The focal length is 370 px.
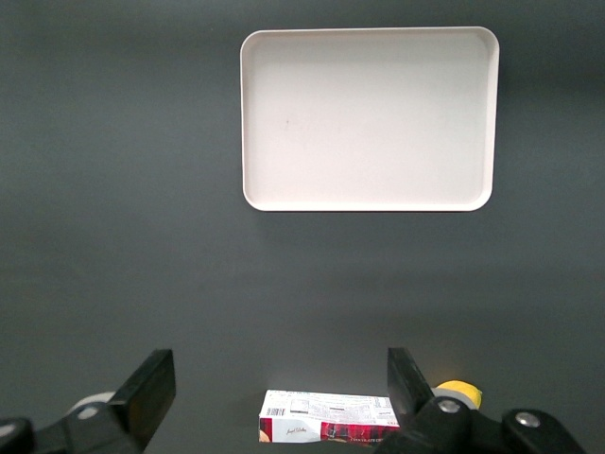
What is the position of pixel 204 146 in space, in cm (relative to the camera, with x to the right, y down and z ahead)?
(-15.6, -13.3, 56.9)

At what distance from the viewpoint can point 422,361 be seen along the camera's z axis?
0.593m

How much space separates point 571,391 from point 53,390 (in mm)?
866

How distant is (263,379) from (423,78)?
536mm

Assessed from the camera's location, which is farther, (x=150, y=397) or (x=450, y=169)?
(x=450, y=169)

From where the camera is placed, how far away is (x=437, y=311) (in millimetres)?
583

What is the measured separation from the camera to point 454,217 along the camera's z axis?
560mm

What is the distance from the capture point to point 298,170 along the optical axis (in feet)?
1.849

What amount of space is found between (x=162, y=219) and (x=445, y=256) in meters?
0.451

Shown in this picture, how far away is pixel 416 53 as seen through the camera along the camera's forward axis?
532mm

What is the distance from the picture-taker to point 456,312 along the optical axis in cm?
58.1

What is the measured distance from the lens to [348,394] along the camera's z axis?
1.993 feet

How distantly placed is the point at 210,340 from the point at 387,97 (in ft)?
1.557

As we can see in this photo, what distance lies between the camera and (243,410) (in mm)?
619

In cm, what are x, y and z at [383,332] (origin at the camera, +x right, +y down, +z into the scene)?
(12.6, 16.2, 59.2)

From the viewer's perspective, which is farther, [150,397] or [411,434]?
[150,397]

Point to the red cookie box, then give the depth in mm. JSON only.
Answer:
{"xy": [328, 418], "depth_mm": 536}

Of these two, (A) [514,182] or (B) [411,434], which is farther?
(A) [514,182]
